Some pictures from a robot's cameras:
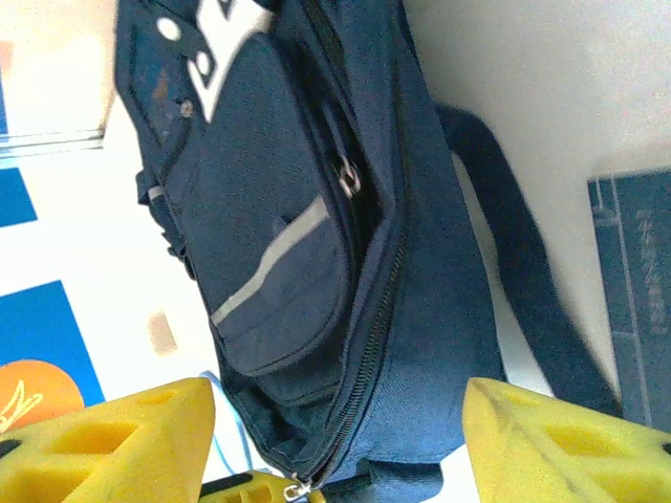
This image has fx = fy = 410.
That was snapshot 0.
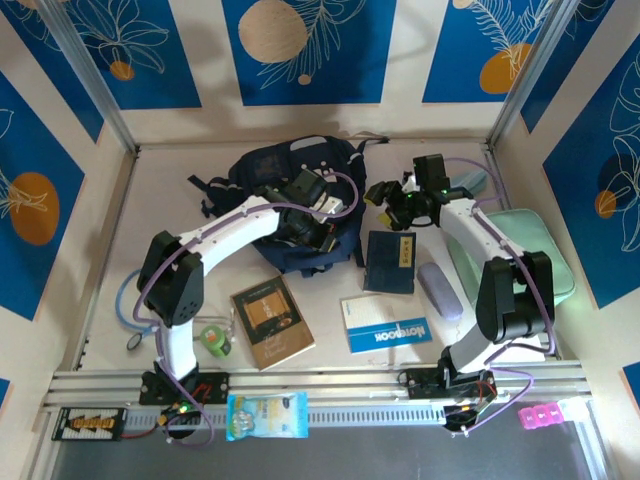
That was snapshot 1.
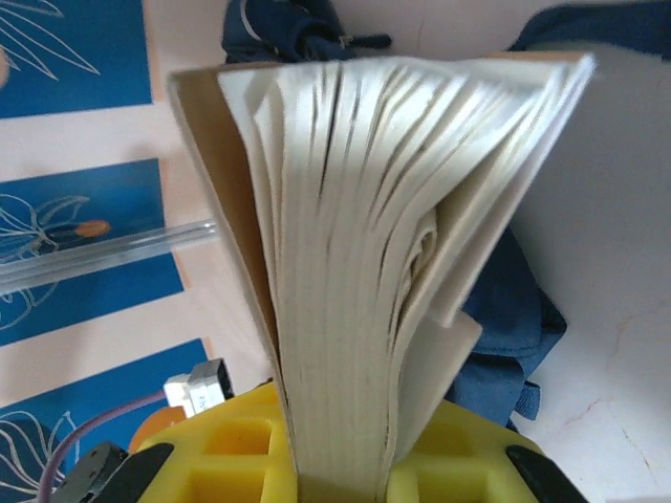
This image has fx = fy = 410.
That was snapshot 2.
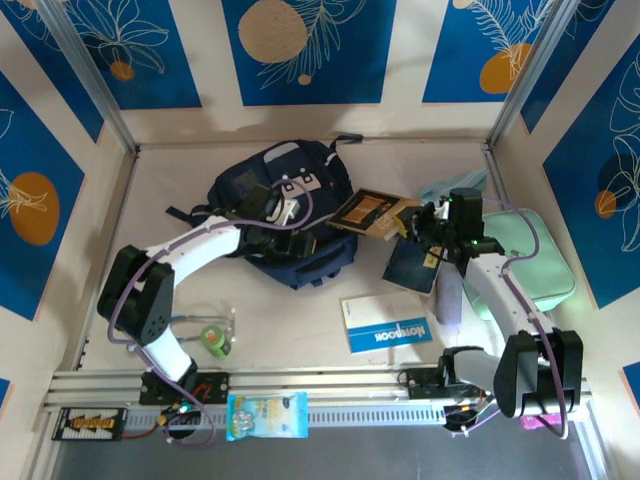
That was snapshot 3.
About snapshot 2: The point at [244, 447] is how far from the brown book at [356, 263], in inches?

1.7 inches

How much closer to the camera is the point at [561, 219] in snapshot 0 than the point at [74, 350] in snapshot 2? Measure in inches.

23.2 inches

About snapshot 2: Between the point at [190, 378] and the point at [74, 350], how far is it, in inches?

24.3 inches

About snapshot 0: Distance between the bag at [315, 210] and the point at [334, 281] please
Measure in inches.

1.3 inches

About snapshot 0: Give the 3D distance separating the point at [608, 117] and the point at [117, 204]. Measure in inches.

31.6 inches

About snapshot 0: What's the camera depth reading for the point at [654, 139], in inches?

6.0 inches

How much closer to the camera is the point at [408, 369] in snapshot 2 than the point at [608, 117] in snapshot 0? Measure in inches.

3.9 inches

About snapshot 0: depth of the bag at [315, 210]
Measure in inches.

7.4 inches

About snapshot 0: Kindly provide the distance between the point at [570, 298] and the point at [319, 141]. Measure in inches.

5.4 inches

